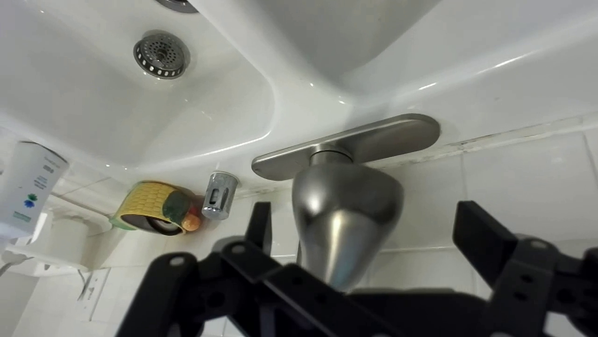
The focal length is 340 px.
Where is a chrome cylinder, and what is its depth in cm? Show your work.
Location: (220, 195)
Opposite edges: (212, 220), (226, 172)
Span in the image = sqrt((226 - 212)^2 + (220 - 172)^2) = 50 px
Real span ≈ 7.4 cm
Distance = focal length * real span / span in the image = 340 * 7.4 / 50 = 50.3 cm
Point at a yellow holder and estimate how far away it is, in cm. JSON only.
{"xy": [152, 203], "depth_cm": 56.0}
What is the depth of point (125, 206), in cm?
56.4
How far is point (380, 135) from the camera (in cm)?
38.0
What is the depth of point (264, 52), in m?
0.344
